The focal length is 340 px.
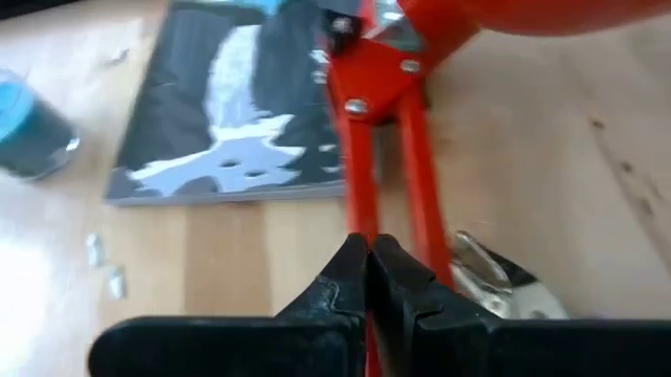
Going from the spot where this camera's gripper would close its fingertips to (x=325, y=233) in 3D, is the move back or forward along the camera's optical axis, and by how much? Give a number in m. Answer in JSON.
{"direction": "forward", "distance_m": 0.057}

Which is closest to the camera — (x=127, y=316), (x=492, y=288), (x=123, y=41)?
(x=492, y=288)

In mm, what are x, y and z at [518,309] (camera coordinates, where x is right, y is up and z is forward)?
(70, -46, 130)

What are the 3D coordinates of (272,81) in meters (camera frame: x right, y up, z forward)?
(-0.040, 0.067, 0.205)

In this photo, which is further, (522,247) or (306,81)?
(306,81)

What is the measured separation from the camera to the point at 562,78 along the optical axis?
0.189 meters

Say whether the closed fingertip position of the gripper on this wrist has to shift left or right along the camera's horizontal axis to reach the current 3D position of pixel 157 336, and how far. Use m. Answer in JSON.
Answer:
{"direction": "left", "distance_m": 0.028}

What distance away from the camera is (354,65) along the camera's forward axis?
5.04 inches

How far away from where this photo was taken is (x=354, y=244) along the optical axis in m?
0.095

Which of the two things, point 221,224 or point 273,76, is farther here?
point 273,76

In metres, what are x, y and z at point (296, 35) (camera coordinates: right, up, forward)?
(-0.027, 0.102, 0.220)

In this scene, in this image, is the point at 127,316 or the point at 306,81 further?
the point at 306,81

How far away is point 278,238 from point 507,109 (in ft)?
0.463

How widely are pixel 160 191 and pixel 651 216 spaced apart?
237 millimetres

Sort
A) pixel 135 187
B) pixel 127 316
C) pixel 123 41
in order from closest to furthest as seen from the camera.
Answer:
pixel 127 316, pixel 135 187, pixel 123 41

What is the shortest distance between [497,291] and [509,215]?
0.041 m

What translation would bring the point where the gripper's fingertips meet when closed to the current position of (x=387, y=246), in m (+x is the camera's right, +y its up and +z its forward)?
(0.003, 0.004, -0.017)

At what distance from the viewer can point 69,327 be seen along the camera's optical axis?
162 mm

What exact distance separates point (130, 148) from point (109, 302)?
0.284ft

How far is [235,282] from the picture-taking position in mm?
161

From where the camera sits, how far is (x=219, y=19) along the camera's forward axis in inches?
9.38

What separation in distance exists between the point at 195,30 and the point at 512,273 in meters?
0.245

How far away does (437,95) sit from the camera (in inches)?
7.67

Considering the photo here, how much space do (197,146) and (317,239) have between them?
88mm

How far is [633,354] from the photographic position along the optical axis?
0.116ft

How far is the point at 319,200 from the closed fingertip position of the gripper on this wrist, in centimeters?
6.9

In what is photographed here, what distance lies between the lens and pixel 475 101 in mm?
190
